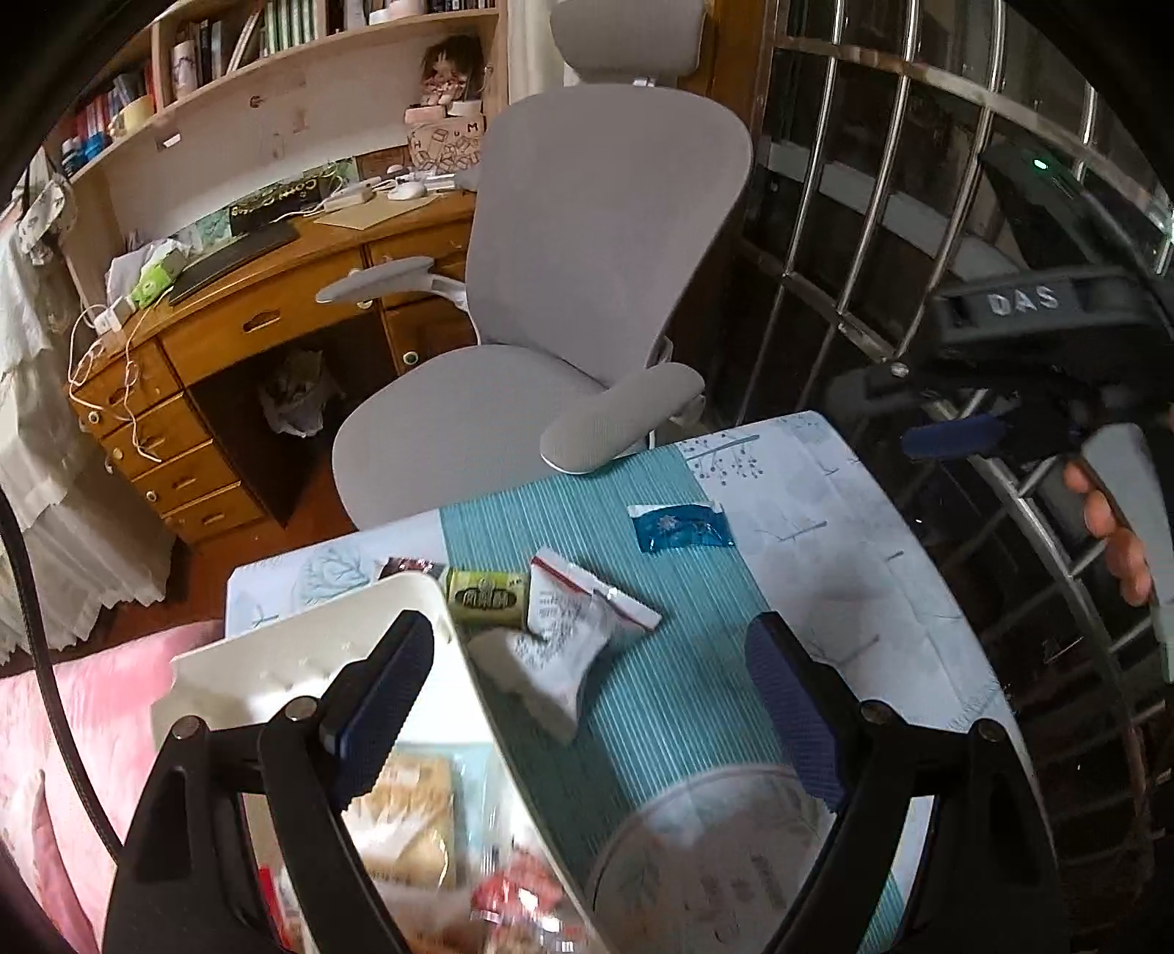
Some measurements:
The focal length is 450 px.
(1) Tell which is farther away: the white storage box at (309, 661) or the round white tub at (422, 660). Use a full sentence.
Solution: In terms of distance to the camera, between the white storage box at (309, 661) and the round white tub at (422, 660) the larger belongs to the white storage box.
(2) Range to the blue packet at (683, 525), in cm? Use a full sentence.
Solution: The depth of the blue packet at (683, 525) is 35.8 cm.
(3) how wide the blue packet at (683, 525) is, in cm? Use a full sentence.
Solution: The width across the blue packet at (683, 525) works out to 3.6 cm.
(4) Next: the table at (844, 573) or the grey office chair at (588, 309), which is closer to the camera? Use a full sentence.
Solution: The nearer to the camera, of the table at (844, 573) and the grey office chair at (588, 309), is the table.
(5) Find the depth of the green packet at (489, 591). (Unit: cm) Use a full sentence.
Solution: The distance between the lens and the green packet at (489, 591) is 31.7 cm.
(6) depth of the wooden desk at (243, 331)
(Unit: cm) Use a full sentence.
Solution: Along the camera's viewing axis, the wooden desk at (243, 331) is 66.4 cm out.
